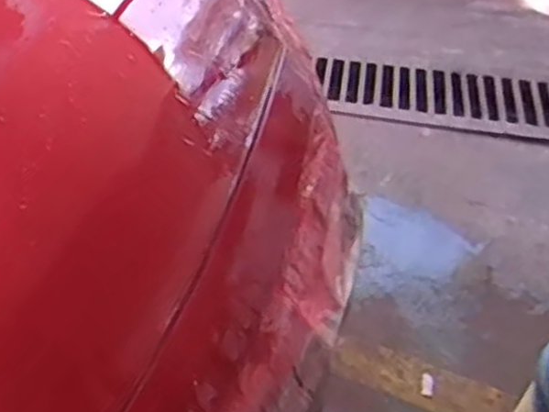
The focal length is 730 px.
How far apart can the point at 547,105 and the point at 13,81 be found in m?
2.103

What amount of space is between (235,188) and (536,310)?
1.257 metres

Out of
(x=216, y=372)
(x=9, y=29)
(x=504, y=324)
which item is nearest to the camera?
(x=216, y=372)

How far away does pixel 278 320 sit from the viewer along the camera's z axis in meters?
0.938

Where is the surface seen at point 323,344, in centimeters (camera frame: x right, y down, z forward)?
(5.5, 17.6, 99.2)

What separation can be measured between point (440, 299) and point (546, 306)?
0.262m

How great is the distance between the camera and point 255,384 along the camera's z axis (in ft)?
2.881

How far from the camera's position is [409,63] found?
2.667 meters

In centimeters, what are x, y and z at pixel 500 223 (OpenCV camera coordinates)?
(56.7, 4.0, 213.4)

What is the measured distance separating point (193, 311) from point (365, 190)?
1344mm

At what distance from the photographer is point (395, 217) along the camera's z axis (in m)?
2.054

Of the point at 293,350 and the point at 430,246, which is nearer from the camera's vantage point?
the point at 293,350

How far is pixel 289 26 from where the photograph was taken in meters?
1.236

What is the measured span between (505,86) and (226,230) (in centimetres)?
181.9

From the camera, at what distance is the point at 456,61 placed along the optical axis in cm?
263.1

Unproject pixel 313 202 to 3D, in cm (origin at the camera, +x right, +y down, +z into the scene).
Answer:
(4.9, -0.7, 107.4)

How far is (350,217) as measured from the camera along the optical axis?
4.008ft

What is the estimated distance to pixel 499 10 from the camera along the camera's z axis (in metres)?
2.812

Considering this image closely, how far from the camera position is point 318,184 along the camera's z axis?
3.619 feet

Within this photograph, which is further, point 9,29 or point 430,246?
point 430,246

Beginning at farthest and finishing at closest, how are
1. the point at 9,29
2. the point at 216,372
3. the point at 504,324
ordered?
the point at 504,324 → the point at 9,29 → the point at 216,372

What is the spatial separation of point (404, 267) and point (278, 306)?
1056 millimetres
